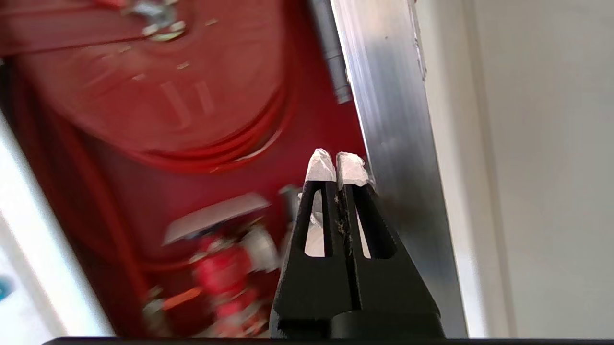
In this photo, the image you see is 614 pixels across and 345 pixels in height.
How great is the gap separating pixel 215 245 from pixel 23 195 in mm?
305

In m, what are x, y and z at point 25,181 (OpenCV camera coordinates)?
(-0.399, 0.012, 0.432)

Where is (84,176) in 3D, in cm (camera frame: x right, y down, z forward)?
(-38.5, 0.6, 52.7)

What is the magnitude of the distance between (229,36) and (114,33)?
0.549 feet

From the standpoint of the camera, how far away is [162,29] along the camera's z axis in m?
0.475

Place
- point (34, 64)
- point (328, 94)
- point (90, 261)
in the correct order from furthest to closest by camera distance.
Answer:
point (328, 94)
point (90, 261)
point (34, 64)

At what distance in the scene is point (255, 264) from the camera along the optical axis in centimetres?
63.0

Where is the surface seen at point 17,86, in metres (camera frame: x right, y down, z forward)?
(-0.411, -0.123, 0.434)

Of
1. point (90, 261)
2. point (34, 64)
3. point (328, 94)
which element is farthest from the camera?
point (328, 94)

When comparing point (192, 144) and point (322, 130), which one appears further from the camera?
point (322, 130)

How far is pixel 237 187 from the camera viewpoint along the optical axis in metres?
0.705

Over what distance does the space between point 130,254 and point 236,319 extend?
0.796ft

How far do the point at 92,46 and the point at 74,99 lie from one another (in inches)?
3.23

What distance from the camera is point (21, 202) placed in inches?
17.07

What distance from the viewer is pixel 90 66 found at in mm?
453

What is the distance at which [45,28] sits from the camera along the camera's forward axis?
429 mm

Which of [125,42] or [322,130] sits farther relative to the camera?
[322,130]

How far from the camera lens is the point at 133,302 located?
587 millimetres

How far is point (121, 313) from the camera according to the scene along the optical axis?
593 millimetres

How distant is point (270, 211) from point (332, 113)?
277 millimetres

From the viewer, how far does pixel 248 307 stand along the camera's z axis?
64.9 cm

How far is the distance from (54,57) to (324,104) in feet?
1.625
